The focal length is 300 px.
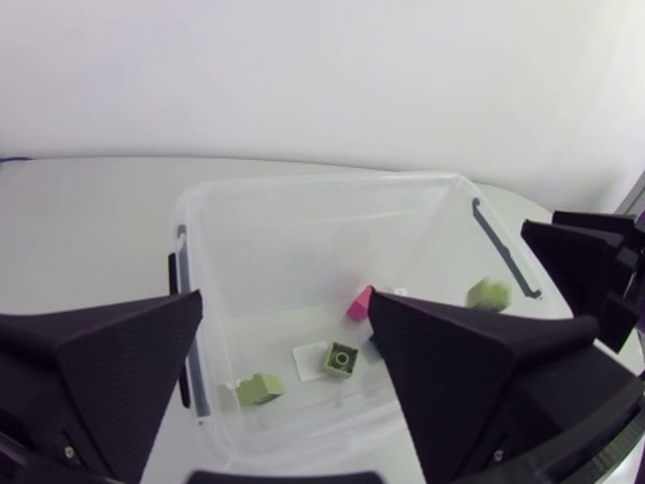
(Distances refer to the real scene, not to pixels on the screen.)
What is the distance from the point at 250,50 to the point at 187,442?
49.4 cm

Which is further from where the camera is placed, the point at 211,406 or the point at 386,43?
the point at 386,43

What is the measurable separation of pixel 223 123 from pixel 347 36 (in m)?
0.24

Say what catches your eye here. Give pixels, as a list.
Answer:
- clear plastic container (269, 256)

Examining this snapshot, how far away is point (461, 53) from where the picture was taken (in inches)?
16.13

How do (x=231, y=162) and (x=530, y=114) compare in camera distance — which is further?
(x=530, y=114)

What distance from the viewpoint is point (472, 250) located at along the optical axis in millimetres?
294

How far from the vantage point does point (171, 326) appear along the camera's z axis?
0.08m

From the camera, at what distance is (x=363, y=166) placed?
57.7cm

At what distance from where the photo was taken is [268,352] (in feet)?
1.02

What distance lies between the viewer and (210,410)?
12.0 centimetres

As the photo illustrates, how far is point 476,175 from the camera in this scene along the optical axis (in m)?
0.65

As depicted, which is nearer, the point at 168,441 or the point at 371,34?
the point at 168,441

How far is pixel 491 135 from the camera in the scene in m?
0.56

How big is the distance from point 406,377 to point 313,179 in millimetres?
176

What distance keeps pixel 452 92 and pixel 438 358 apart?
54.1cm

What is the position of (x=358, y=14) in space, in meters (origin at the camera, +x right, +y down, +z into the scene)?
(0.062, -0.322, 0.346)

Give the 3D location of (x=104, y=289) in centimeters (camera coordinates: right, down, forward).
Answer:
(-26.0, 6.4, 29.6)
